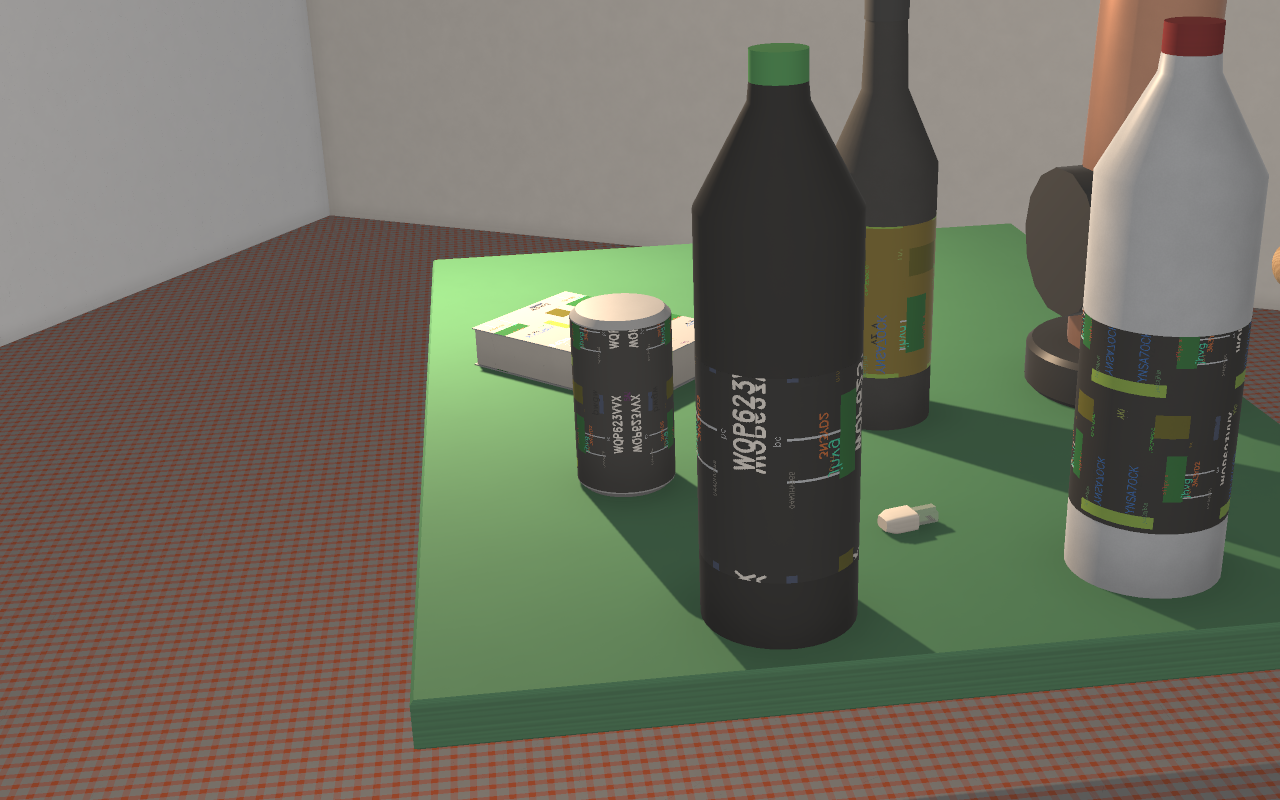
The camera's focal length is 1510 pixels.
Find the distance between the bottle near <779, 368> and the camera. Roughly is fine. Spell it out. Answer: seven hundred fifty-one millimetres
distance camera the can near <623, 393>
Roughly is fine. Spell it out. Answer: nine hundred sixty-three millimetres
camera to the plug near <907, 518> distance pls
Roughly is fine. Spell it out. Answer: nine hundred twenty-eight millimetres
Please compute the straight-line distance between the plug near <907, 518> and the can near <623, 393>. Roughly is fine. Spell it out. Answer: one hundred ninety-four millimetres
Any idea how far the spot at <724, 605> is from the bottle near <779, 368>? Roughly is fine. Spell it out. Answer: one hundred forty-four millimetres
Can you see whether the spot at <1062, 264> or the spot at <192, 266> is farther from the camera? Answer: the spot at <192, 266>
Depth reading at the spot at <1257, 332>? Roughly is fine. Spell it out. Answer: three thousand nine hundred thirty-two millimetres
